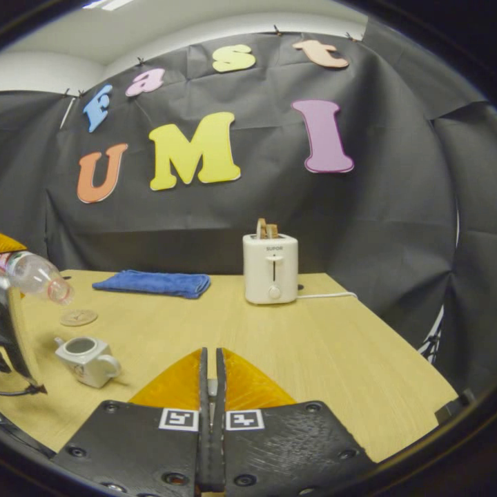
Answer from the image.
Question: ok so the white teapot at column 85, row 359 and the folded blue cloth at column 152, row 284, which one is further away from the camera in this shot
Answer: The folded blue cloth.

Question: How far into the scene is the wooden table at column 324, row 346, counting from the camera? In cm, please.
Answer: 27.6 centimetres.

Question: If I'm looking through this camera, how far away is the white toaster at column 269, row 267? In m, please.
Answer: 0.445 metres.

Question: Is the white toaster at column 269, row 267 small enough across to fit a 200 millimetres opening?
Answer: Yes.

